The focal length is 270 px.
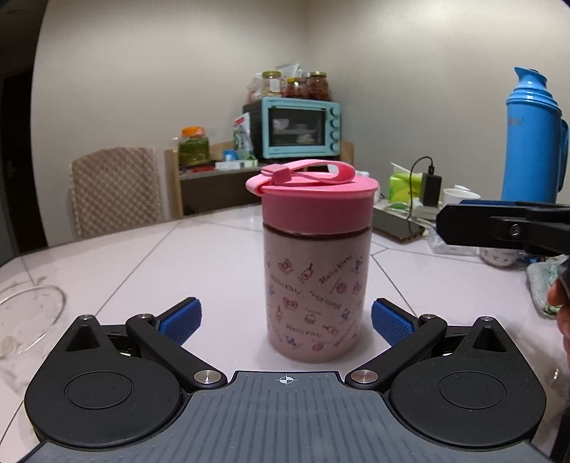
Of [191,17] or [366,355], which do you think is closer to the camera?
[366,355]

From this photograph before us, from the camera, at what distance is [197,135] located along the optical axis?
1086 mm

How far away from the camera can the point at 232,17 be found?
106.2 cm

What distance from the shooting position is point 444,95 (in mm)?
770

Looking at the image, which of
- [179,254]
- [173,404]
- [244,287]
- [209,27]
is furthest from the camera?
[209,27]

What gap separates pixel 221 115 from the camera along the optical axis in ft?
4.010

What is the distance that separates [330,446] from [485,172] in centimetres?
99.1

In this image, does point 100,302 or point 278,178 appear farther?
point 100,302

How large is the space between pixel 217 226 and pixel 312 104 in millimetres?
909

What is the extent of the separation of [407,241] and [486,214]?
35.6cm

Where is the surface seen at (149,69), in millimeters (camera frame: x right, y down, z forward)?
(-643, -788, 976)

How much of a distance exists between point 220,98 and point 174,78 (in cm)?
25.9

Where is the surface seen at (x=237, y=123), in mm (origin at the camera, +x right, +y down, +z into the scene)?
(-217, -516, 1157)

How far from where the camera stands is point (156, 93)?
103.5 cm

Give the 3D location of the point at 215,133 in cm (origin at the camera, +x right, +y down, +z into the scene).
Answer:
(-34.2, -50.4, 123.4)

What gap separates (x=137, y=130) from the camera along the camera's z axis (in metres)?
1.045

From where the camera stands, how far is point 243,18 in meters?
1.093

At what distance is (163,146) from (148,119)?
0.517 feet

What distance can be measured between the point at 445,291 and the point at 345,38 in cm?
134.9

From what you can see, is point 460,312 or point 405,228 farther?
point 405,228

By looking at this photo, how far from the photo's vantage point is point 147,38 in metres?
0.905

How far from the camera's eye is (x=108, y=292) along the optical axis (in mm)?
286

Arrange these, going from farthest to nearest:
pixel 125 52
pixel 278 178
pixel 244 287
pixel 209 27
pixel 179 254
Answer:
pixel 209 27, pixel 125 52, pixel 179 254, pixel 244 287, pixel 278 178
